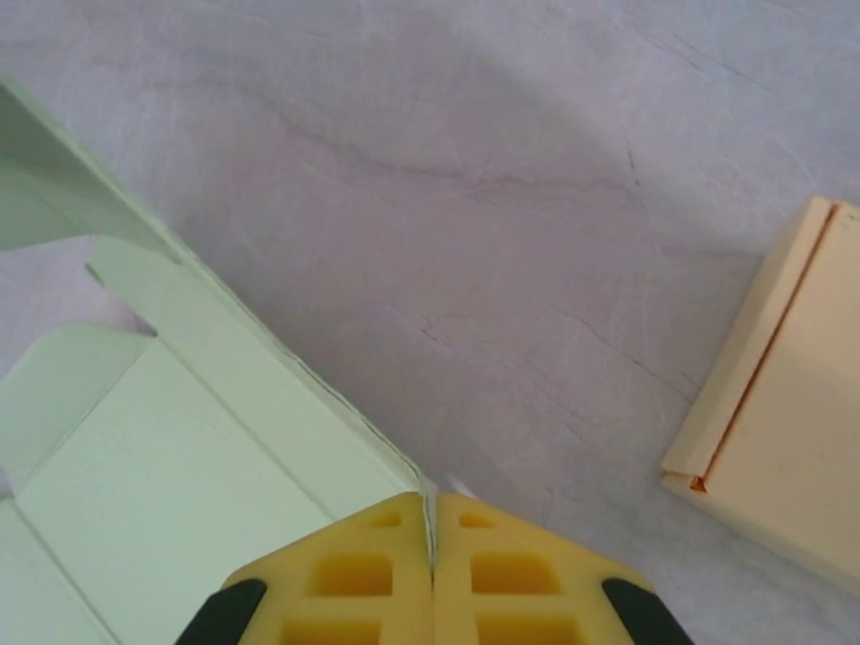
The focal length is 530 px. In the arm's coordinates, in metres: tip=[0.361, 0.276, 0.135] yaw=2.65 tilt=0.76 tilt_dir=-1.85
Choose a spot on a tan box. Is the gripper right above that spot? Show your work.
Tan box: pixel (786, 403)
Spot straight below the gripper: (493, 498)
Offset right in the picture ≈ 0.091 m
Offset up in the picture ≈ 0.027 m
Picture right, in the arm's axes = (cos(yaw), sin(yaw)) = (cos(2.65), sin(2.65)) = (-0.882, 0.472)
Picture up, in the arm's axes = (-sin(yaw), cos(yaw)) = (-0.472, -0.882)
Move = offset right * picture right + offset up * picture up = 0.091 * (-0.882, 0.472) + 0.027 * (-0.472, -0.882) = (-0.093, 0.019) m
Target = tip + move = (0.361, 0.276) + (-0.093, 0.019) = (0.268, 0.295) m
Distance to move = sqrt((-0.093)^2 + 0.019^2) = 0.095 m
Lined up (within 0.02 m)? 0.095 >= 0.02, so no
